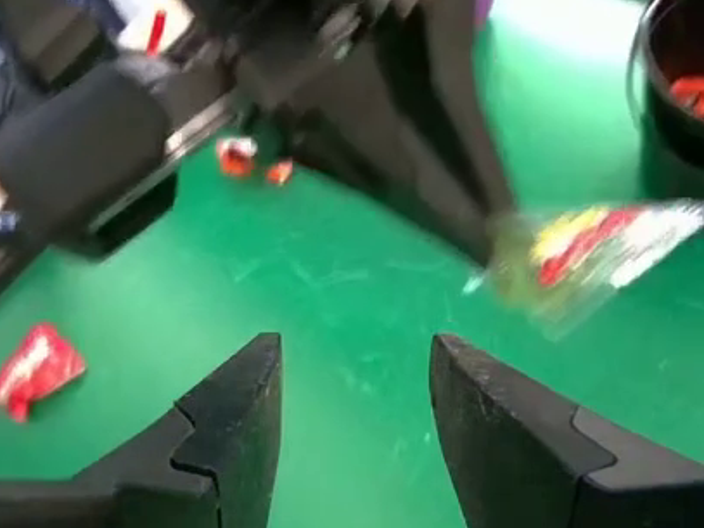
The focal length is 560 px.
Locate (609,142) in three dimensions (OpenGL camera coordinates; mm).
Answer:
(191, 90, -430)

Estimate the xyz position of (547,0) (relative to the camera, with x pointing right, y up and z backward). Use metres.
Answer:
(0.174, 0.235, -0.515)

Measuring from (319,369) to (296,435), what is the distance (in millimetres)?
48

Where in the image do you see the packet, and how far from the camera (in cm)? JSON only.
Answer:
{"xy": [601, 248], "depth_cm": 12.0}

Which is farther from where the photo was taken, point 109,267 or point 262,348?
point 109,267

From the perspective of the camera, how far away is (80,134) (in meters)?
0.113

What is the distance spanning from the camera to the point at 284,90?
0.428 ft

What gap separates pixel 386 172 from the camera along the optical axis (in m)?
0.149

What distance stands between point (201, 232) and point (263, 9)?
37.3cm

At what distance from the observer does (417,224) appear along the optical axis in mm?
169

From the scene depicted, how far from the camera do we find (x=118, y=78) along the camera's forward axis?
0.117 meters

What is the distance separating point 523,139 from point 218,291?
27.1 centimetres

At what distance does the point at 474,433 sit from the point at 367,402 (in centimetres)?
30.4

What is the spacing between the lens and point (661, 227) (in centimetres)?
11.7

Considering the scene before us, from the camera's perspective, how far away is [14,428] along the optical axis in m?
0.442

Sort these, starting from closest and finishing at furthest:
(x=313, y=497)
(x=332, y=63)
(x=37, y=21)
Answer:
(x=332, y=63)
(x=37, y=21)
(x=313, y=497)

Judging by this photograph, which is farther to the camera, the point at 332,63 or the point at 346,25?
the point at 346,25

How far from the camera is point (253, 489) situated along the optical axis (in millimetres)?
76
